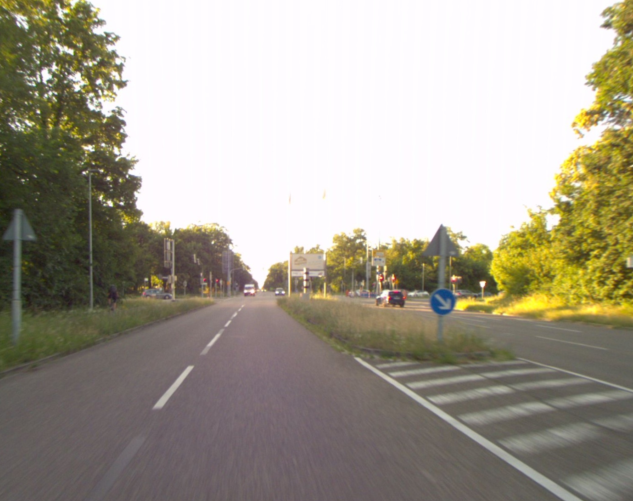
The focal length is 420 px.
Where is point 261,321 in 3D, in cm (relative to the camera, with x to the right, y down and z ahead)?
(-284, 348, 1995)

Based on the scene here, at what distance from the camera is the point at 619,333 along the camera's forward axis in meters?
19.3

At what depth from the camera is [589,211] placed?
1250 inches

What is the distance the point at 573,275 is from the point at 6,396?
39.2m

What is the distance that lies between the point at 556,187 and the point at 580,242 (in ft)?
26.0

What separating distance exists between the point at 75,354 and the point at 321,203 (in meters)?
30.6

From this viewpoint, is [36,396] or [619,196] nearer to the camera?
[36,396]

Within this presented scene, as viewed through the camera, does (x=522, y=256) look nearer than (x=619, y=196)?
No

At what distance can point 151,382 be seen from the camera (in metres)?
7.09

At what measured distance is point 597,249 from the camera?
30.9 m

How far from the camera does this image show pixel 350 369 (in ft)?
28.3

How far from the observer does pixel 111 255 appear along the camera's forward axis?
30.7m

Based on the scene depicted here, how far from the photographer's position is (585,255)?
31547mm

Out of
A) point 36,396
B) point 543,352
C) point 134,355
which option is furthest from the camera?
point 543,352

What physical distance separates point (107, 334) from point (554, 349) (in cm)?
1360

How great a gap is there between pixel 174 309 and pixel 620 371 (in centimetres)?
2127

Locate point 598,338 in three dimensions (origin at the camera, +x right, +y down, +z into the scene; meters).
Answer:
(9.71, 3.26, 16.40)

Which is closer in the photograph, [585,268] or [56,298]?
[56,298]

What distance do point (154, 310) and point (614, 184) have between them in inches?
1159

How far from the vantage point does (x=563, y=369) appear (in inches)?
370

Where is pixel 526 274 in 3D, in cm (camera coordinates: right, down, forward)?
(1921, 260, 4348)

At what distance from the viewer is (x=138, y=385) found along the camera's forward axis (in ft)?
22.3

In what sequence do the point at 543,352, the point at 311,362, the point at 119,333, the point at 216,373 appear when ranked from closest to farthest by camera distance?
1. the point at 216,373
2. the point at 311,362
3. the point at 543,352
4. the point at 119,333
